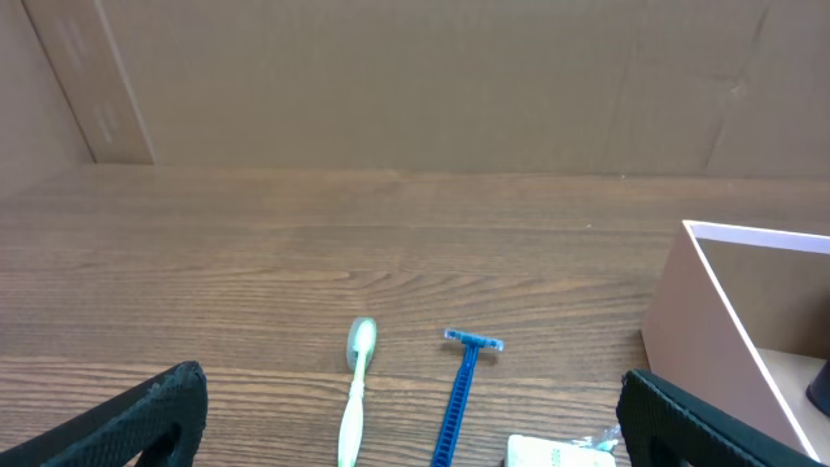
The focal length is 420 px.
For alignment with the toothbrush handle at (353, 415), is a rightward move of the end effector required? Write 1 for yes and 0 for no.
0

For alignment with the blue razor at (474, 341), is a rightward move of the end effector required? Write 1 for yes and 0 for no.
1

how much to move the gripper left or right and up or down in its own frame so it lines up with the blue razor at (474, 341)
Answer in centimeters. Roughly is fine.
To center the blue razor at (474, 341) on the tool axis, the gripper moves 4 centimeters right and 13 centimeters down.

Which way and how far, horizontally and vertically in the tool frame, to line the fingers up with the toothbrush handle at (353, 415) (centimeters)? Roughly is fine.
It's 4 centimeters left and 14 centimeters down in the gripper's frame.

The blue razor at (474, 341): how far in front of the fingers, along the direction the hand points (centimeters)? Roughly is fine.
Approx. 17 centimeters.

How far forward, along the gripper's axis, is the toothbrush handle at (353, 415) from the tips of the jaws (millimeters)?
Estimated 111 millimeters.

